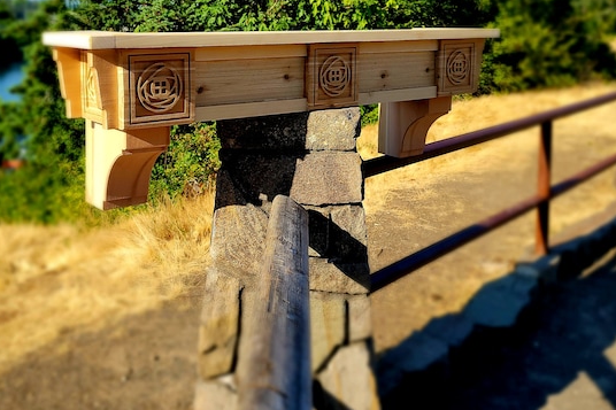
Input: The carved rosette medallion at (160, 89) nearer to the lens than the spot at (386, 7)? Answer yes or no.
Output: yes
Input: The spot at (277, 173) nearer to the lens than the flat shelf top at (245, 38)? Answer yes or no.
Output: no
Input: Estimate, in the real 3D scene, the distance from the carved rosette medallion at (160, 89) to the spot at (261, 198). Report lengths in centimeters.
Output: It's about 78.9 cm.
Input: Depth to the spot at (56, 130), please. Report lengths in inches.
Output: Looks like 113.4 in.
